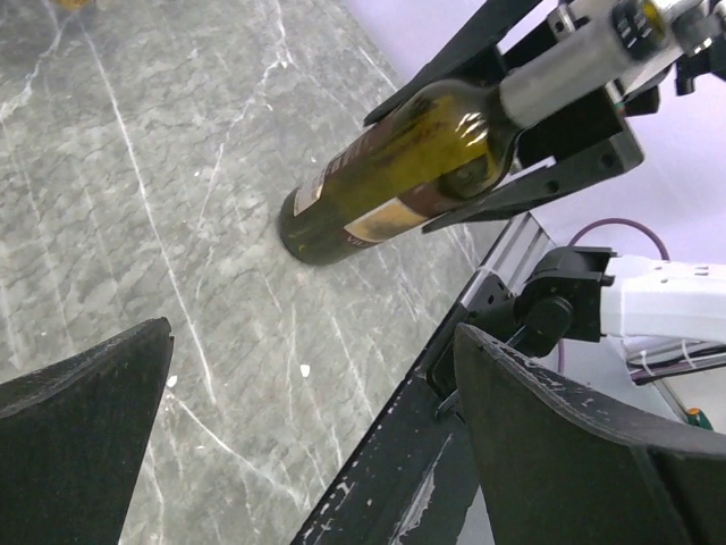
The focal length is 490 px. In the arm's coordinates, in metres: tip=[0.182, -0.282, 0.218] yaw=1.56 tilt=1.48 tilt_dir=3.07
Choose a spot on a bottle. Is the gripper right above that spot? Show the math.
Bottle: pixel (430, 156)
Where the gripper would land: (123, 455)
Offset right in the image ≈ 0.085 m
Offset up in the image ≈ 0.145 m
Image right, in the arm's axes = (cos(yaw), sin(yaw)) = (cos(1.56), sin(1.56)) = (0.011, 1.000)
Image up, in the arm's axes = (-sin(yaw), cos(yaw)) = (-1.000, 0.011)
Move = offset right × image right + offset up × image up = 0.085 × (0.011, 1.000) + 0.145 × (-1.000, 0.011) = (-0.144, 0.087) m
New position = tip + move = (0.182, -0.282) + (-0.144, 0.087) = (0.038, -0.195) m
Distance to move = √((-0.144)² + 0.087²) = 0.168 m
Lined up (within 0.02 m)? 0.168 ≥ 0.02, so no
